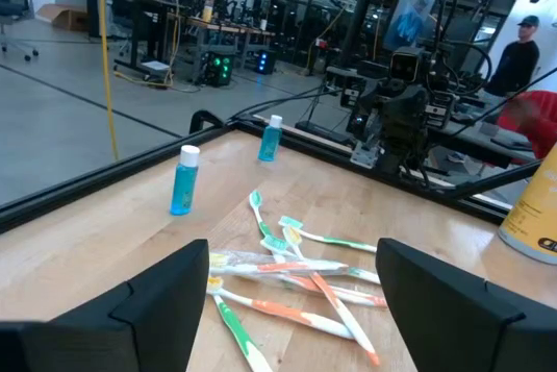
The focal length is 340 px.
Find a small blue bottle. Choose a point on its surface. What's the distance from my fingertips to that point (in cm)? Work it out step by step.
Where the fingertips would meet: at (291, 250), depth ≈ 11.0 cm
Small blue bottle: at (188, 162), depth ≈ 41.4 cm
Forward = object depth - fingertip depth = 41.4 - 11.0 = 30.4 cm
Right of the fingertips ≈ -9.7 cm
Down from the fingertips ≈ -5.5 cm
Straight-line distance = √(forward² + right² + down²) = √(30.4² + (-9.7)² + (-5.5)²) = 32.4 cm
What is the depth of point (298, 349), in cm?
30.2
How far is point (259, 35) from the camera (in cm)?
524.8
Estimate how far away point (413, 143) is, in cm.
70.8
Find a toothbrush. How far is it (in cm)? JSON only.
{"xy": [311, 319], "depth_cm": 32.8}
